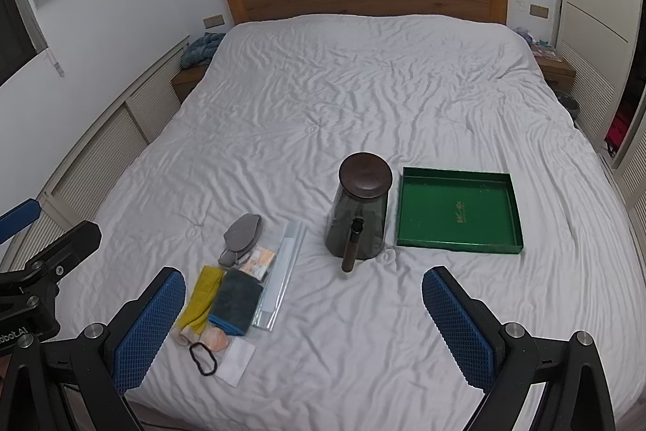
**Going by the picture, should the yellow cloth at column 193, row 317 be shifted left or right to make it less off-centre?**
right

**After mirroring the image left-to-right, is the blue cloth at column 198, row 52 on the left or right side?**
right

